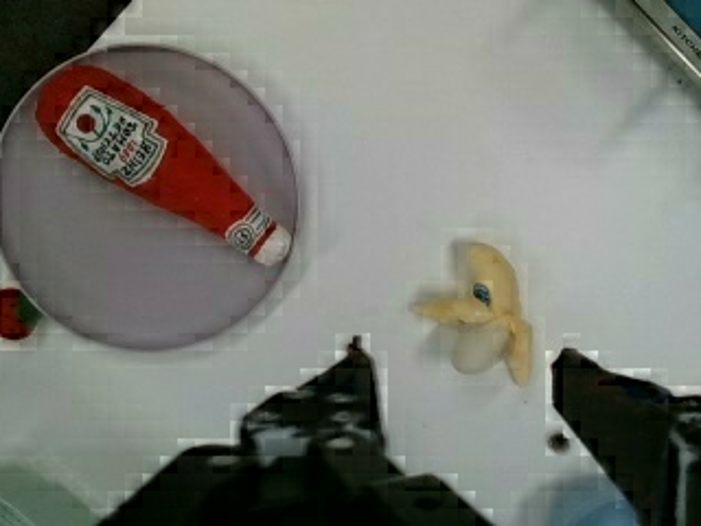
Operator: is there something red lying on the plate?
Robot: yes, there's a red bottle-shaped thing on it.
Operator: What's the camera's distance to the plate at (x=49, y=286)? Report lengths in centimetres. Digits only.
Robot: 54.3
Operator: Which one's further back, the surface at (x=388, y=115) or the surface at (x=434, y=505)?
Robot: surface at (x=388, y=115)
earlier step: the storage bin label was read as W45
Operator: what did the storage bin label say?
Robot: it said W45
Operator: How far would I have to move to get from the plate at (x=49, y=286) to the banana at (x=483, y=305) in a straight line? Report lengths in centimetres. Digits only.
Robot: 35.1
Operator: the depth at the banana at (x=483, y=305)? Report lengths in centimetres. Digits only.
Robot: 54.9
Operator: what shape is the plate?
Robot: the plate is round.
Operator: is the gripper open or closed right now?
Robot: it's open, with a wide gap between the two fingers.
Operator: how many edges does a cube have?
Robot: twelve edges
